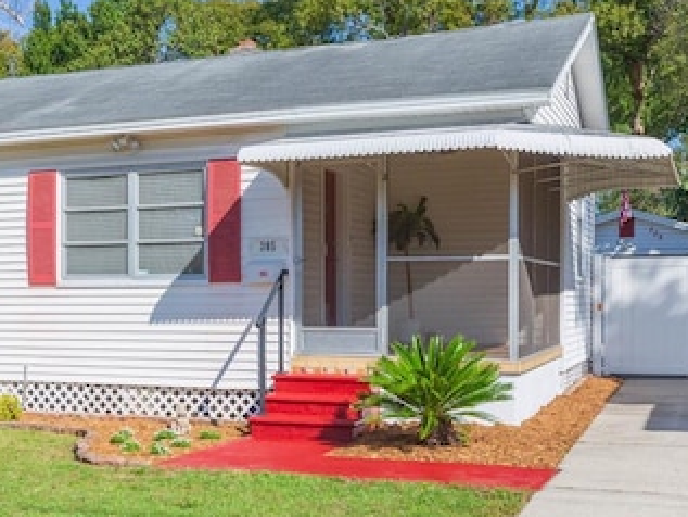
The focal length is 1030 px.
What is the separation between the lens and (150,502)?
6.45 meters

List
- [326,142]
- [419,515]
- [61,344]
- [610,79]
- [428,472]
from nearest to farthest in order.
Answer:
[419,515], [428,472], [326,142], [61,344], [610,79]

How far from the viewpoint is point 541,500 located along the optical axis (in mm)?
6717

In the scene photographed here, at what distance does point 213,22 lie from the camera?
104 ft

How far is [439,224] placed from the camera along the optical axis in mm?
13128

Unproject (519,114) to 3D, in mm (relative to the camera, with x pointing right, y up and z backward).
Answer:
(1601, 1331, -9834)

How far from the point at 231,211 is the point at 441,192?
3517mm

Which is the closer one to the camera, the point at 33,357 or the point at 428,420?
the point at 428,420

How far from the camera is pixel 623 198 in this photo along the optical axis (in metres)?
20.6

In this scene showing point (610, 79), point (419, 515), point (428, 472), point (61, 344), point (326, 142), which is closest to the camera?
point (419, 515)

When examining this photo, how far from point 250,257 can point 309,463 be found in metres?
2.99

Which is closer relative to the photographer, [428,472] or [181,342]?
[428,472]

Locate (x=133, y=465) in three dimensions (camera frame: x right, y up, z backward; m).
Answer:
(-1.64, -1.62, -7.85)

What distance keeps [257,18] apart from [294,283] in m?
23.6

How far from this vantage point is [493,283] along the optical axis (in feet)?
43.0

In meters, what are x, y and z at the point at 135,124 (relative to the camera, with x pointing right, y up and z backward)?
(-2.17, 1.39, -10.56)

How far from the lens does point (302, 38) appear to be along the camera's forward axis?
99.0ft

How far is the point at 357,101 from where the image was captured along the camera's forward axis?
1025cm

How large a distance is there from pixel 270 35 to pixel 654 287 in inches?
708

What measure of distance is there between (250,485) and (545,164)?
595cm

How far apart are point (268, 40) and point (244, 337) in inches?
865

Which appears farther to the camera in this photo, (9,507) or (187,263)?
(187,263)

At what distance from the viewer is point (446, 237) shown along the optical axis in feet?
43.0
